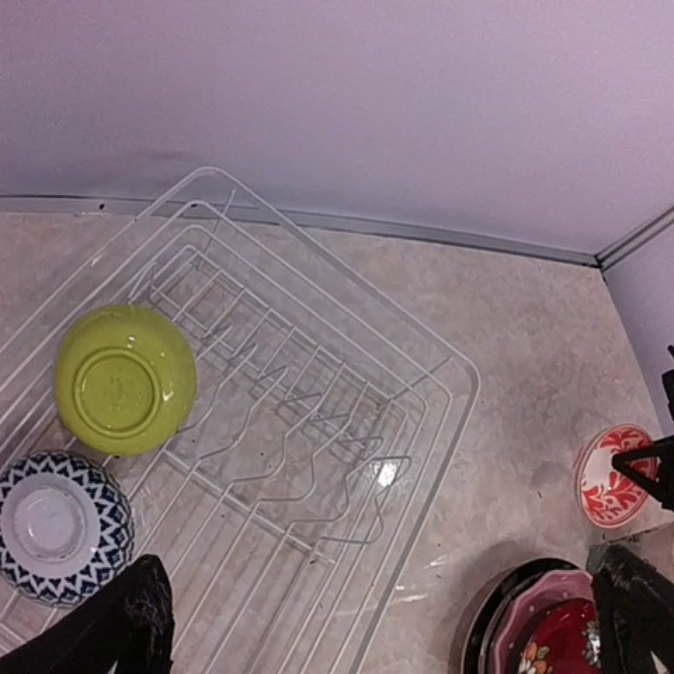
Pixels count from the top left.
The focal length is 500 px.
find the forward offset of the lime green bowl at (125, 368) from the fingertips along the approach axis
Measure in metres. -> 0.192 metres
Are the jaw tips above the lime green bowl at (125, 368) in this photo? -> No
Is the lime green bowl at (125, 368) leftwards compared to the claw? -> Yes
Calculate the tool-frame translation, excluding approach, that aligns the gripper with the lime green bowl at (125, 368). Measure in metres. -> Left 0.160 metres / down 0.059 metres
